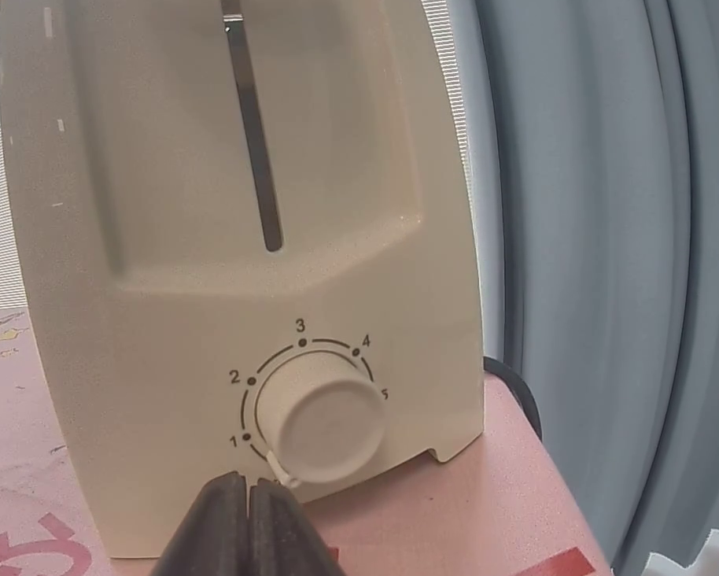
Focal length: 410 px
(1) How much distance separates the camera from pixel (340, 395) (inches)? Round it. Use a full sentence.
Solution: Pixel (340, 395) is at a depth of 4 in.
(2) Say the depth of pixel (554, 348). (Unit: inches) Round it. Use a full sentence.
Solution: Pixel (554, 348) appears at a camera distance of 22 in.
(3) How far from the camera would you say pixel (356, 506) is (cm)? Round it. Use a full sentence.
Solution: The camera sees pixel (356, 506) at a depth of 12 cm.
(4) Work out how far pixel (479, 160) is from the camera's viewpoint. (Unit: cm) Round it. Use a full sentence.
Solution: The distance from the camera to pixel (479, 160) is 51 cm.
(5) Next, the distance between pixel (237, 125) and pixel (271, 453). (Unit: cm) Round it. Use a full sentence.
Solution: The 3D distance between pixel (237, 125) and pixel (271, 453) comes to 8 cm.
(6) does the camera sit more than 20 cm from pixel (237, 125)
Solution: no
